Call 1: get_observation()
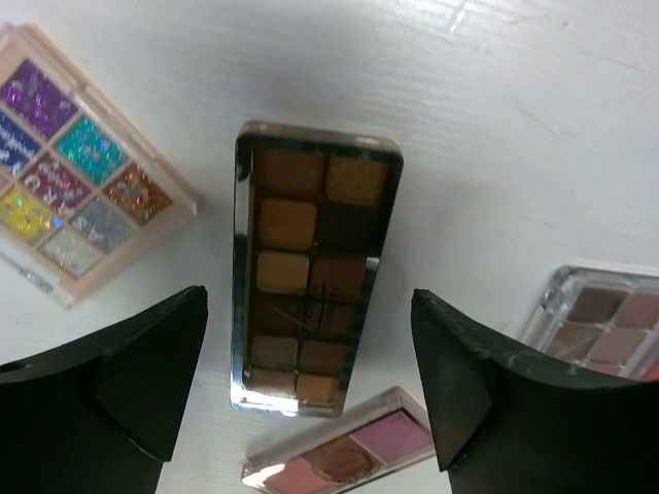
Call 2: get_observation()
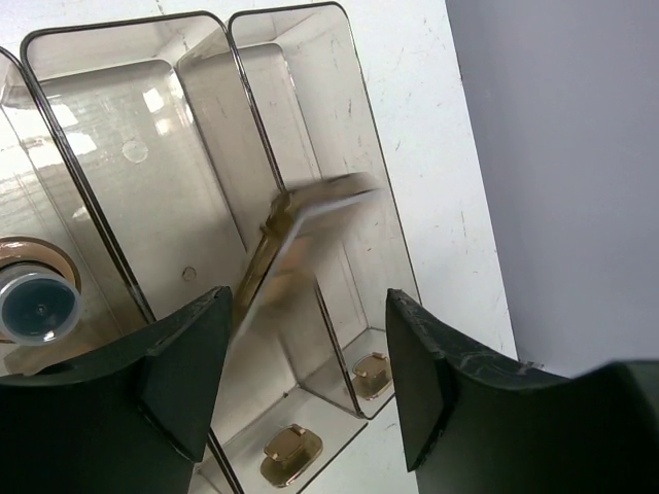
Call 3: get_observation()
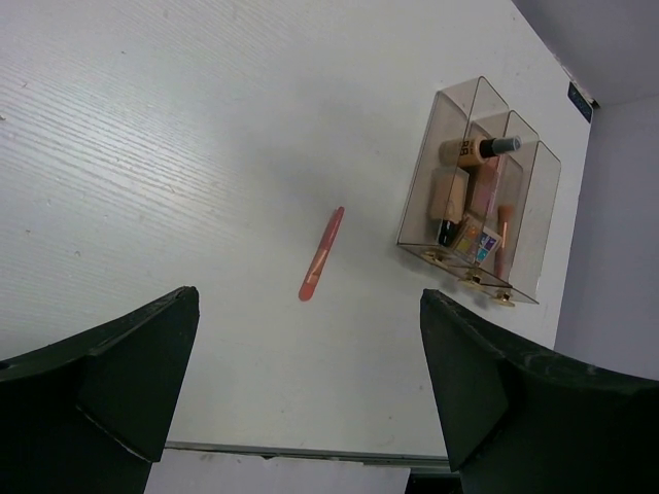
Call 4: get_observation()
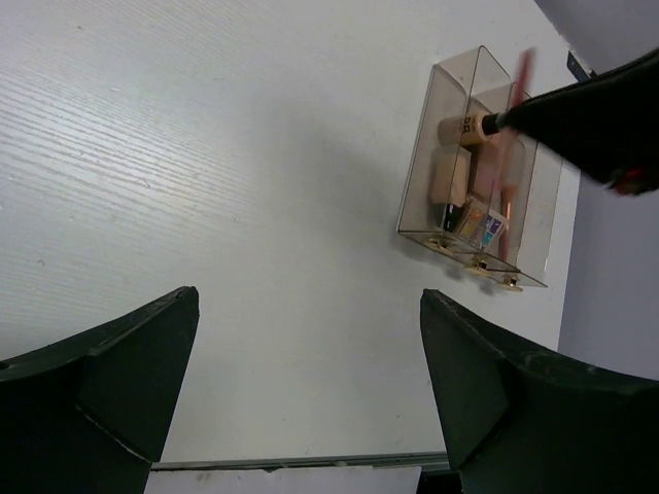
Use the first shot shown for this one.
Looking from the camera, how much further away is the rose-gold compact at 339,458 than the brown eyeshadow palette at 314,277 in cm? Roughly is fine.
It's 6 centimeters farther away.
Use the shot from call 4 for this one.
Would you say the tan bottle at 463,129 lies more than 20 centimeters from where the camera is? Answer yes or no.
yes
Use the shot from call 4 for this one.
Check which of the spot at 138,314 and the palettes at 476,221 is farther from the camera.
It would be the palettes at 476,221.
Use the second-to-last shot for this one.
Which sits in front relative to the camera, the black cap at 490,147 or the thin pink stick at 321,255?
The thin pink stick sits closer.
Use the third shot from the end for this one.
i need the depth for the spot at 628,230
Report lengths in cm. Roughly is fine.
The spot at 628,230 sits about 41 centimeters away.
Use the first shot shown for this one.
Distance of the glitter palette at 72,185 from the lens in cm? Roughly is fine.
It's about 14 centimeters away.
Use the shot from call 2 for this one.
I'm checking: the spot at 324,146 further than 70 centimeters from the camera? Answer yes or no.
no
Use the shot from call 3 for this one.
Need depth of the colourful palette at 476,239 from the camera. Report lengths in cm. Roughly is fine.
It's about 54 centimeters away.
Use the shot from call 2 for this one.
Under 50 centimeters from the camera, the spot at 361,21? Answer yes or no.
yes
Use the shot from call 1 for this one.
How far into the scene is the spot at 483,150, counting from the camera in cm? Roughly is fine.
The depth is 13 centimeters.
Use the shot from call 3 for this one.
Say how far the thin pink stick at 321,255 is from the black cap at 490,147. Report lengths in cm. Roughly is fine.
Roughly 25 centimeters in a straight line.
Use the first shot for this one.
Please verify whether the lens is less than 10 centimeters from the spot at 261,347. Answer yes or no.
no
